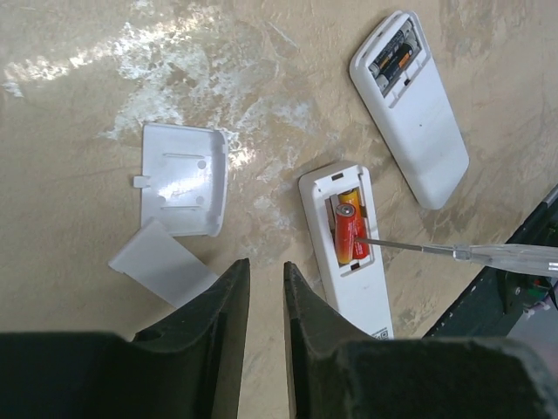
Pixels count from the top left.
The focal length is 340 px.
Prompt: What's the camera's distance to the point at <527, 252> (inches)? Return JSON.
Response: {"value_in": 6.2}

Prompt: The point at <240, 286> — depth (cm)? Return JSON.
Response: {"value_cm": 11.2}

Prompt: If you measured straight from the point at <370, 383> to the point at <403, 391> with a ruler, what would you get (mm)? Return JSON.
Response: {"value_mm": 3}

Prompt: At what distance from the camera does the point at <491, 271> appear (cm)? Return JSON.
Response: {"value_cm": 36.5}

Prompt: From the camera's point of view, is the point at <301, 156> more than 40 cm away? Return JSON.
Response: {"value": false}

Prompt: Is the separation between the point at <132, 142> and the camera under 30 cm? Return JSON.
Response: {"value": true}

